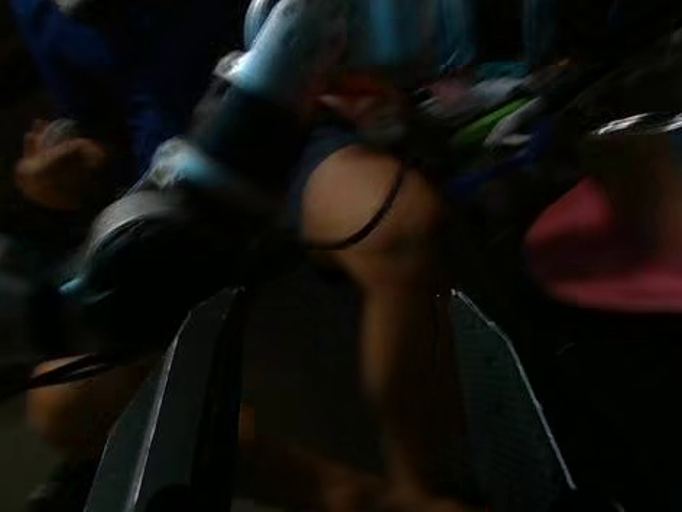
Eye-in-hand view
Distance of pixel [502, 450] relative to pixel [322, 91]? Give it in cm. Round it. Spell it out.
Twenty-three centimetres
Please estimate how far pixel [490, 431] lies from pixel [71, 65]. Give it in cm. Round it. Spell it out.
Ninety-four centimetres
Measured from the camera, is pixel [481, 329] farther than pixel [292, 31]? (yes/no)
No
depth from camera for pixel [142, 415]
Give it in cm. Round it. Spell it out.
Seven centimetres
Depth estimate for pixel [490, 431], please. Give it in cm. Round it. Spell it out.
Nine centimetres
What's the camera depth reading for pixel [71, 65]? Give it in cm. Round it. Spell it out.
Eighty-six centimetres
quick q: pixel [502, 450] under 4.3 centimetres from the cam? (yes/no)
No
Range to pixel [322, 91]? Give it in cm. Round it. Spell it out.
Twenty-eight centimetres
